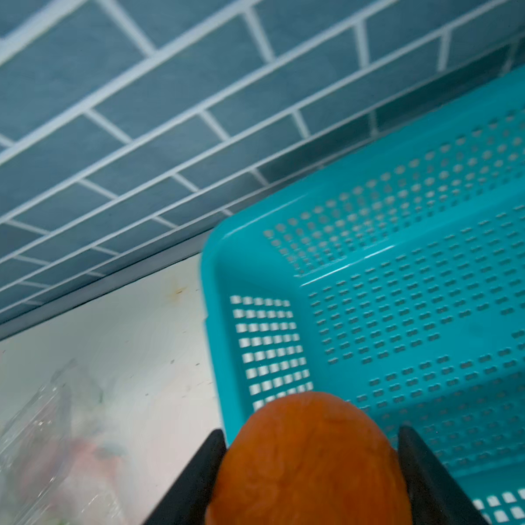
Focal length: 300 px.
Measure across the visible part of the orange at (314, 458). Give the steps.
True size ≈ 4.5 cm
Edge pixels: (223, 458), (397, 458)
Apparent size = 397 - 223 = 174 px
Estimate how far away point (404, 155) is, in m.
0.21
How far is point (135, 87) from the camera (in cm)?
20.5
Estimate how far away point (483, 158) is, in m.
0.23
